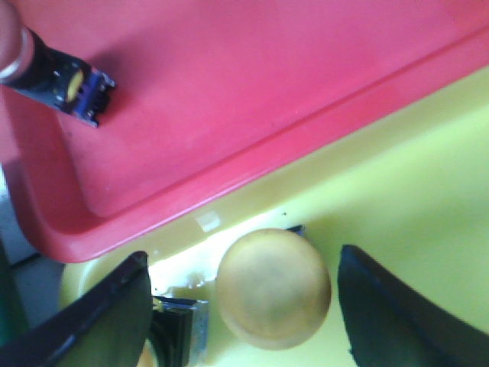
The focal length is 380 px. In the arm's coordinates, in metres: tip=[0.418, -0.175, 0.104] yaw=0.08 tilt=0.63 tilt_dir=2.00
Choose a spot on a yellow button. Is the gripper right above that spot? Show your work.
Yellow button: at (273, 287)
Going straight down, the gripper lands at: (256, 277)
Error right in the image ≈ 0.006 m
Error up in the image ≈ -0.003 m
Image right, in the arm's axes = (cos(yaw), sin(yaw)) = (cos(0.08), sin(0.08)) = (0.997, 0.080)
Image up, in the arm's axes = (-sin(yaw), cos(yaw)) = (-0.080, 0.997)
Move = error right * image right + error up * image up = 0.006 * (0.997, 0.080) + (-0.003) * (-0.080, 0.997) = (0.006, -0.003) m
Goal = tip + move = (0.418, -0.175) + (0.006, -0.003) = (0.424, -0.178) m
Distance to move = sqrt(0.006^2 + (-0.003)^2) = 0.007 m
Lined up (within 0.02 m)? 0.007 < 0.02, so yes
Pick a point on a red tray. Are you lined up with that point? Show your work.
Red tray: at (230, 100)
Going straight down, the gripper lands at: (256, 277)
Error right in the image ≈ -0.028 m
Error up in the image ≈ 0.094 m
Image right, in the arm's axes = (cos(yaw), sin(yaw)) = (cos(0.08), sin(0.08)) = (0.997, 0.080)
Image up, in the arm's axes = (-sin(yaw), cos(yaw)) = (-0.080, 0.997)
Move = error right * image right + error up * image up = -0.028 * (0.997, 0.080) + 0.094 * (-0.080, 0.997) = (-0.035, 0.091) m
Goal = tip + move = (0.418, -0.175) + (-0.035, 0.091) = (0.383, -0.084) m
Distance to move = sqrt((-0.035)^2 + 0.091^2) = 0.097 m
Lined up (within 0.02 m)? 0.097 >= 0.02, so no
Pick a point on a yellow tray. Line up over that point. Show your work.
Yellow tray: at (412, 192)
Going straight down, the gripper lands at: (256, 277)
Error right in the image ≈ 0.063 m
Error up in the image ≈ 0.037 m
Image right, in the arm's axes = (cos(yaw), sin(yaw)) = (cos(0.08), sin(0.08)) = (0.997, 0.080)
Image up, in the arm's axes = (-sin(yaw), cos(yaw)) = (-0.080, 0.997)
Move = error right * image right + error up * image up = 0.063 * (0.997, 0.080) + 0.037 * (-0.080, 0.997) = (0.060, 0.042) m
Goal = tip + move = (0.418, -0.175) + (0.060, 0.042) = (0.478, -0.133) m
Distance to move = sqrt(0.060^2 + 0.042^2) = 0.073 m
Lined up already (within 0.02 m)? 0.073 >= 0.02, so no
